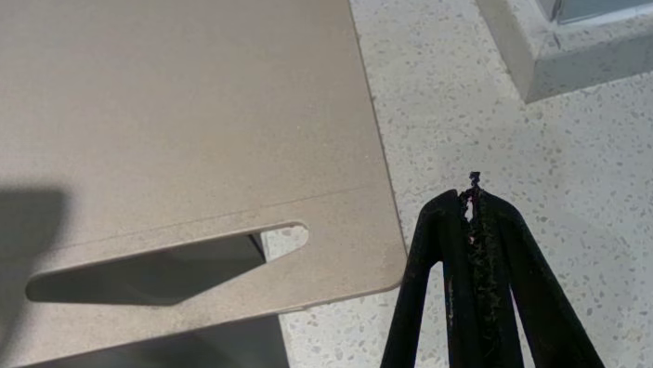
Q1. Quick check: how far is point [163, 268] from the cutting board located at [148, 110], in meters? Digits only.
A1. 0.101

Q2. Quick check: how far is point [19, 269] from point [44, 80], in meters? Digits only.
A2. 0.125

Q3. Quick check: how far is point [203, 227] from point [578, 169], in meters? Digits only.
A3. 0.208

